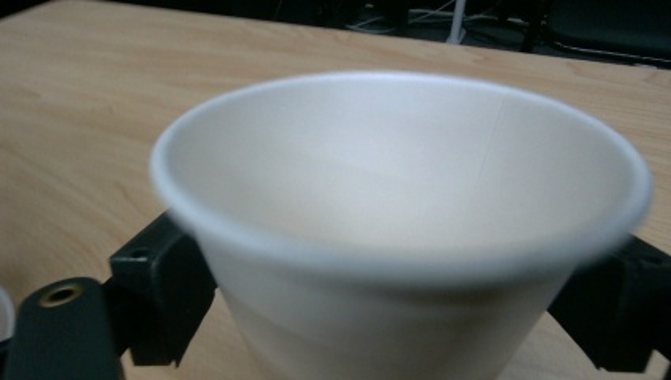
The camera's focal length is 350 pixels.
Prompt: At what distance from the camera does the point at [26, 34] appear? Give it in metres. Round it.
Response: 0.40 metres

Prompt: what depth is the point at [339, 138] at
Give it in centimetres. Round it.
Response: 12 centimetres

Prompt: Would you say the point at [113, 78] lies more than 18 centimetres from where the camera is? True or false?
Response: True

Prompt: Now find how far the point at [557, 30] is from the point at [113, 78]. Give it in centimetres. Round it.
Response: 81 centimetres

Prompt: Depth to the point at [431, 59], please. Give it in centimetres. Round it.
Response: 30 centimetres

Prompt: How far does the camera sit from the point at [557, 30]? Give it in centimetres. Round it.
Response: 71 centimetres

